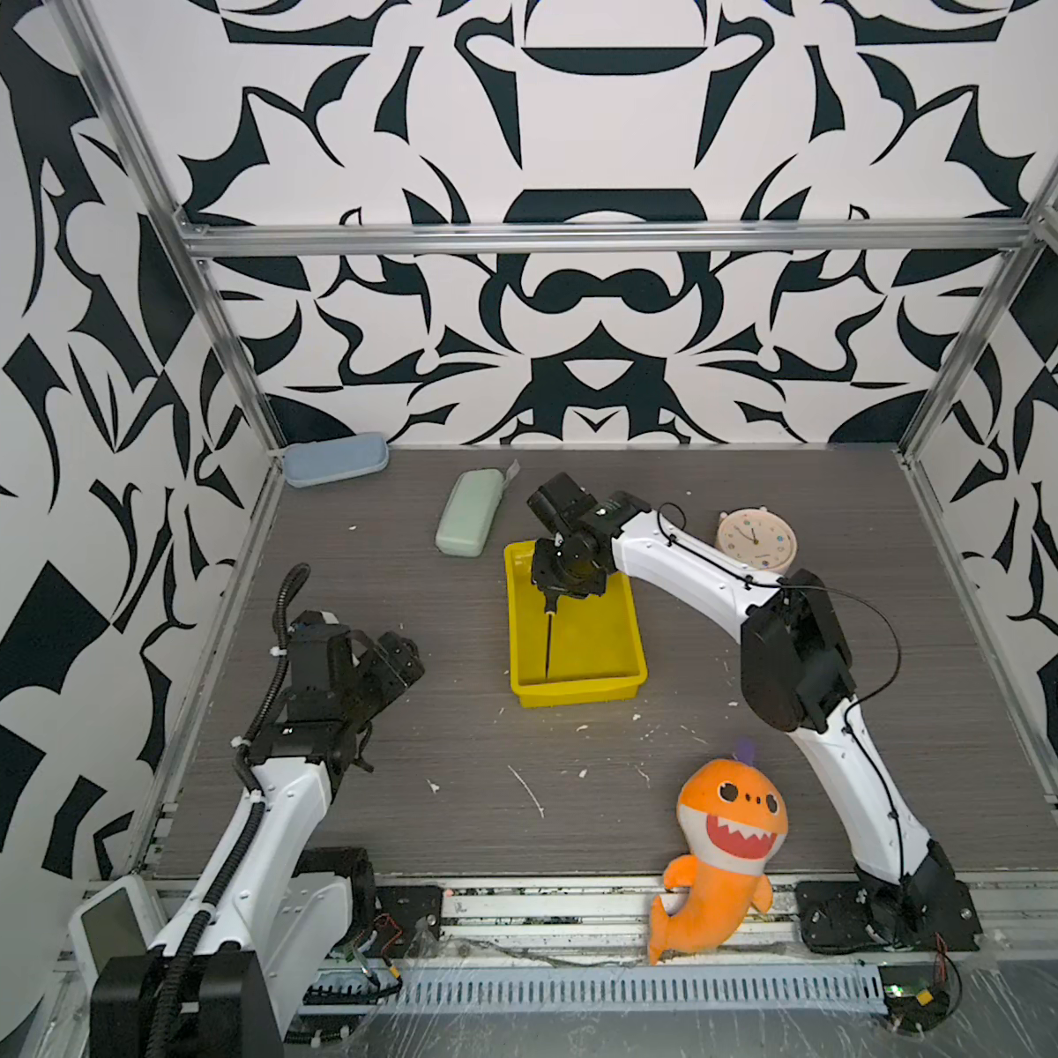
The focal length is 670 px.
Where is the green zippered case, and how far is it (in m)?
(467, 520), 1.085 m
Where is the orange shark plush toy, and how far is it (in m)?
(730, 808), 0.751 m
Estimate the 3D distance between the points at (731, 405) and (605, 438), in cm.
23.8
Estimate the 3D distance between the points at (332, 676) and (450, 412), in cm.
66.0
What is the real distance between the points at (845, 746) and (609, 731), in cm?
35.5
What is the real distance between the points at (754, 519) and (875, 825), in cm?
54.5
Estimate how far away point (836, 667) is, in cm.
62.0
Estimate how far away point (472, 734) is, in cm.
89.5
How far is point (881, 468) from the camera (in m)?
1.238
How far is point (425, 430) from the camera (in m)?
1.255
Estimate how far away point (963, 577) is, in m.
1.117
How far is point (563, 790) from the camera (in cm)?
85.4
